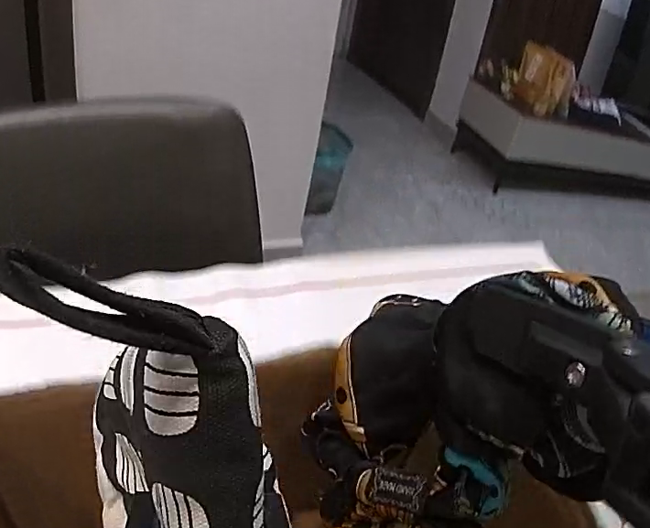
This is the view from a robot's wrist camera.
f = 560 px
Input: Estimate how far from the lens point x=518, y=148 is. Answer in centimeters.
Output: 221.2 centimetres
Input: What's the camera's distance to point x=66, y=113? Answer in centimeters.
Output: 46.0 centimetres
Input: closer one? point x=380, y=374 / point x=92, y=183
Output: point x=380, y=374
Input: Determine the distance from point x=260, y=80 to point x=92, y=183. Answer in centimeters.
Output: 86.1 centimetres
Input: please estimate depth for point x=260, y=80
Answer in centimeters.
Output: 125.7 centimetres
